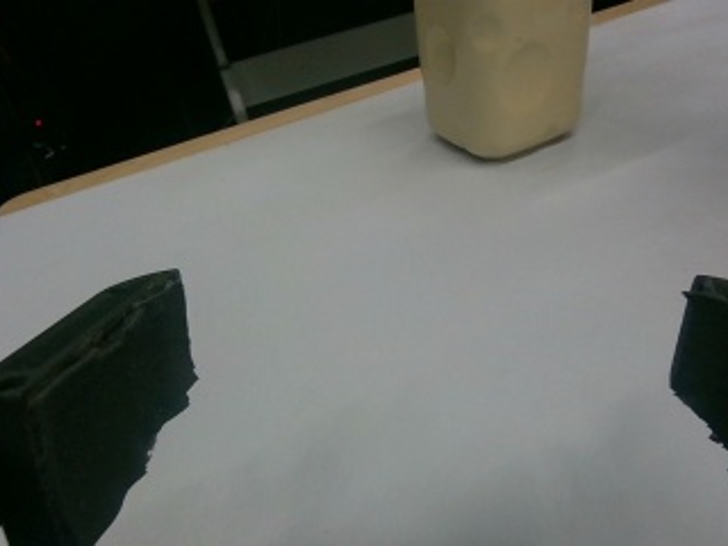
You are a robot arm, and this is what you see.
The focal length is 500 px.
Seen from the camera, which is farther off, point <26, 142> or point <212, 435>?

Point <26, 142>

Depth to point <296, 462>, please. A rough figure will do.

0.17 m

Could you estimate how far point <713, 301> is from the camera? A rough figure will do.

0.08 m

How far apart are point <212, 435> and point <519, 331> in real space, point to point? A rough figure will do.

0.12 m

I'd like the distance from the camera to point <167, 497>. A rough figure will do.

0.17 m

Let me know the depth of point <519, 331>. A rough figure will do.

0.20 m

